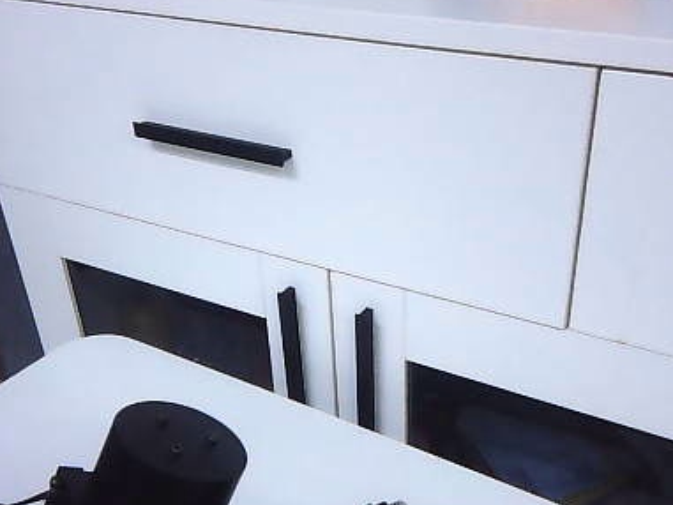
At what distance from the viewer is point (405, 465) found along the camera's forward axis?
0.620m

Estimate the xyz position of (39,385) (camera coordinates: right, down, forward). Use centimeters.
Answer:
(-26.5, 12.0, 72.7)

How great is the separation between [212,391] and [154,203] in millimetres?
177

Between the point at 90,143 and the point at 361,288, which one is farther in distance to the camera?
the point at 90,143

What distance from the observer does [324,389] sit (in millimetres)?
732

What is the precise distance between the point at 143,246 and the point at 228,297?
10.0 cm

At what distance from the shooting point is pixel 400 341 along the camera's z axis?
0.658 meters

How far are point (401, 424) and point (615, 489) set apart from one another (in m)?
0.184

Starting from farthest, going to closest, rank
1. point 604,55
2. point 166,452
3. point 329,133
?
point 329,133
point 604,55
point 166,452

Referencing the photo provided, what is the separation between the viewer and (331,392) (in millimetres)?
729

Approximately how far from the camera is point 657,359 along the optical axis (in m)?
0.541

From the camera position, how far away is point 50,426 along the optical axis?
2.220ft

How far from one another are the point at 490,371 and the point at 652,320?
139mm

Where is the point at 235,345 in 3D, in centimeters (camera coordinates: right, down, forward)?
(-9.6, 8.9, 76.9)

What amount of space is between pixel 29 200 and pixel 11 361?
117.2cm

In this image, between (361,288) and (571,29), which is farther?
(361,288)

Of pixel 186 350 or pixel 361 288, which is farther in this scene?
pixel 186 350

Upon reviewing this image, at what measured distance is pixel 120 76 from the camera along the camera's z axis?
0.680 meters

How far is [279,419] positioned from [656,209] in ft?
1.137

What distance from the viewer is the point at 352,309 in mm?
668

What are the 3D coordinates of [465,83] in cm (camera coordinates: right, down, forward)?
(8.4, -10.9, 52.3)

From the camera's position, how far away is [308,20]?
0.564m

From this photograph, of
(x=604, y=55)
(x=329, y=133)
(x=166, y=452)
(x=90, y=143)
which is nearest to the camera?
(x=166, y=452)
